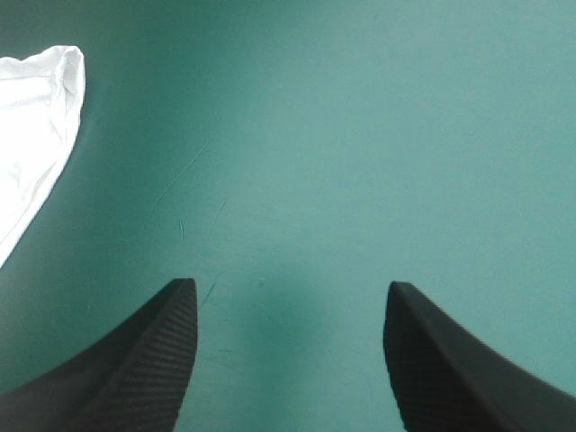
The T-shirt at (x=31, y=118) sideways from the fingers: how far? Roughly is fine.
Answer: Left by 0.20 m.
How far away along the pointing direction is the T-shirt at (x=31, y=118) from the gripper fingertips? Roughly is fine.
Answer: About 0.24 m.
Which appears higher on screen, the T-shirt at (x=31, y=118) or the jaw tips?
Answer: The T-shirt at (x=31, y=118).
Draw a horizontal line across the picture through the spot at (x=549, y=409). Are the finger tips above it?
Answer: Yes.
